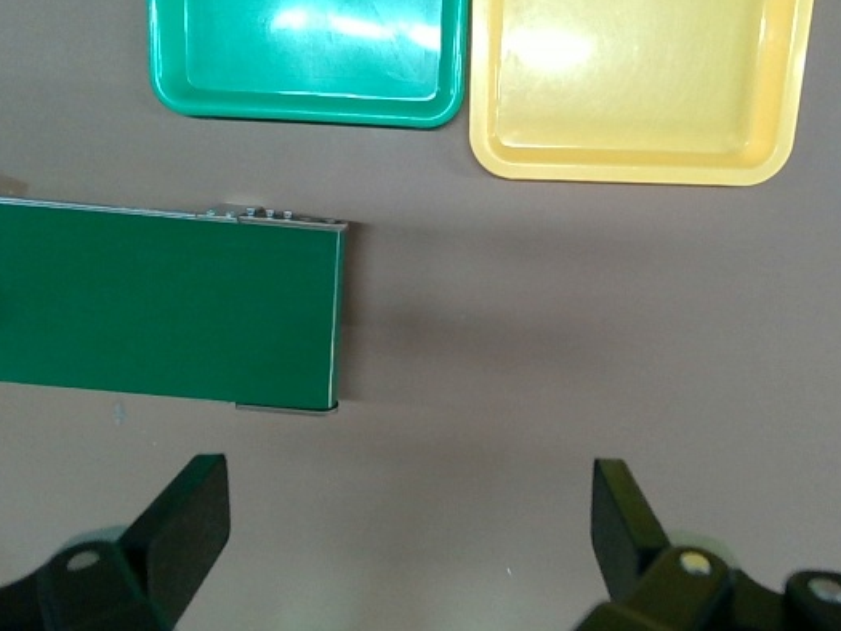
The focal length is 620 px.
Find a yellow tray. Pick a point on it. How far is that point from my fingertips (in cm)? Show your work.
Where the fingertips would meet: pixel (416, 474), depth: about 16.4 cm
Yellow tray: pixel (643, 2), depth: about 50.3 cm
Forward = object depth - fingertip depth = 50.3 - 16.4 = 33.9 cm
Right of the fingertips: about 16.2 cm
Down from the fingertips: about -26.1 cm
Total distance = sqrt(forward^2 + right^2 + down^2) = sqrt(33.9^2 + 16.2^2 + (-26.1)^2) = 45.7 cm
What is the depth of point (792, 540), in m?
0.61
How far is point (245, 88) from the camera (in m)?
0.52
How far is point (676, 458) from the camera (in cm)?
58.8
